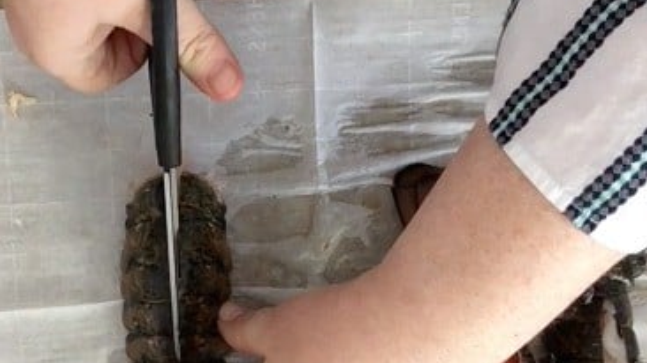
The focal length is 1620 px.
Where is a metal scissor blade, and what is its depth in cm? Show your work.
Pixel: (172, 250)
Edge pixels: (170, 169), (179, 362)
Span in the image = √((179 - 170)² + (362 - 169)²) = 193 px
Physical span ≈ 8.9 cm
Depth = focal length × physical span / span in the image = 1620 × 8.9 / 193 = 74.7 cm
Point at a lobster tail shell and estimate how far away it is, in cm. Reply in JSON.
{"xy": [158, 319], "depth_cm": 78.3}
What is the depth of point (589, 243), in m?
0.556
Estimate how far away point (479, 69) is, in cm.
80.9
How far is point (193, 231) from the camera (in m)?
0.791
